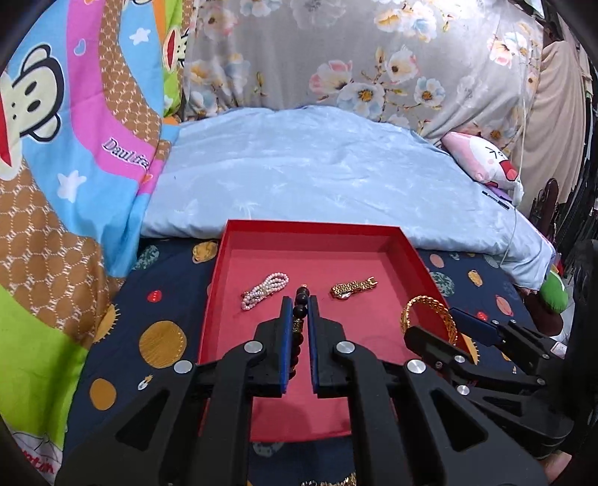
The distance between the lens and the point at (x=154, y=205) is 0.30 metres.
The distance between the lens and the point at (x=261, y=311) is 0.24 metres.
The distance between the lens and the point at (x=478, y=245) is 0.36 metres.
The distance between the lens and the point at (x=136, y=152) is 0.33 metres.
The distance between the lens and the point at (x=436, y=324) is 0.21 metres.
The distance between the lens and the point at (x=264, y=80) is 0.80 metres.
